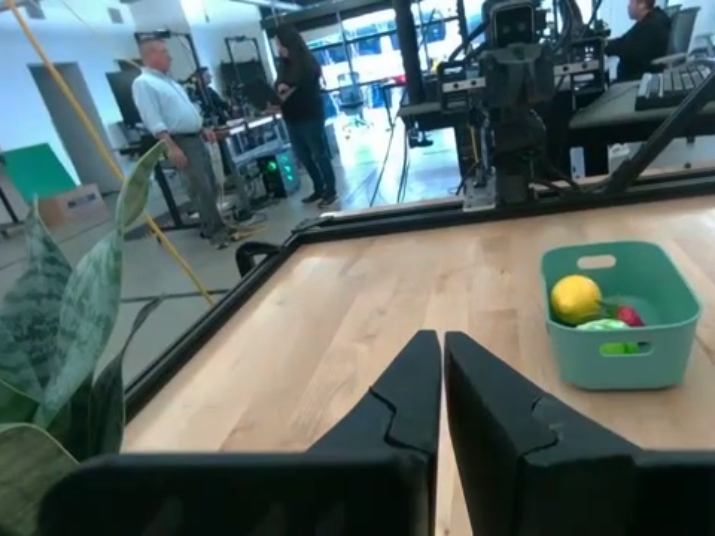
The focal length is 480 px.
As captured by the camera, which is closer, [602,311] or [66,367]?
[66,367]

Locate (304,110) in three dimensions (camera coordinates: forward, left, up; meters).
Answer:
(3.656, 0.385, 1.171)

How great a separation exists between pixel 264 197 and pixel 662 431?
4516mm

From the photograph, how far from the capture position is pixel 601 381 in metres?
0.33

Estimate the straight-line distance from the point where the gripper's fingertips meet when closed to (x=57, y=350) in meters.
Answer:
0.17

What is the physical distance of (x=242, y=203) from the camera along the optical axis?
4057mm

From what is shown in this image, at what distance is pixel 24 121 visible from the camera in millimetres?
5326

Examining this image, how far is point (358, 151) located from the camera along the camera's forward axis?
459.8cm

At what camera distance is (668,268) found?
1.248 feet

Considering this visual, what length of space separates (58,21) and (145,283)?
302.1 cm

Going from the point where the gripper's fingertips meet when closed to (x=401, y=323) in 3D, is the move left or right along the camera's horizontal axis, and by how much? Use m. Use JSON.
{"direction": "right", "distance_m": 0.027}

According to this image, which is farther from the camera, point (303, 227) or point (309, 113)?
point (309, 113)

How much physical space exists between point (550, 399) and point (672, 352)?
298 mm

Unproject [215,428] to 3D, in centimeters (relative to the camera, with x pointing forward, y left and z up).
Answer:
(41.1, 11.7, -13.3)

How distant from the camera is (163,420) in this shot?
441mm

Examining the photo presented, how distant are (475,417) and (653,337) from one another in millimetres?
283

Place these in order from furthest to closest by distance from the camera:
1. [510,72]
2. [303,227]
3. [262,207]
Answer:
[262,207] → [303,227] → [510,72]

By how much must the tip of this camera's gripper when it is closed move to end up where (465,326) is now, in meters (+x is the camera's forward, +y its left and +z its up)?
(0.356, -0.086, -0.037)

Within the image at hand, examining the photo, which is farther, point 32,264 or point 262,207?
point 262,207

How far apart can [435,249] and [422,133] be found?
66.5 centimetres

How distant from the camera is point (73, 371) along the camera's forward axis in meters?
0.18

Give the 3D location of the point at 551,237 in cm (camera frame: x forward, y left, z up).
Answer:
(61.7, -25.7, 4.0)

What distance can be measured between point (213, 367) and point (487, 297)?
0.30 metres

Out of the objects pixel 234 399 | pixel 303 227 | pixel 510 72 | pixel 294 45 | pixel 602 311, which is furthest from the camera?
pixel 294 45

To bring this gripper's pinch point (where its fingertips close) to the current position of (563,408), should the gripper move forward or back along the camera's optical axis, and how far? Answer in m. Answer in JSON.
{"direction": "back", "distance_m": 0.041}

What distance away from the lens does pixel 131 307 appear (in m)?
3.11

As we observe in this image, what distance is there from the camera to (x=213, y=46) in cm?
467.7
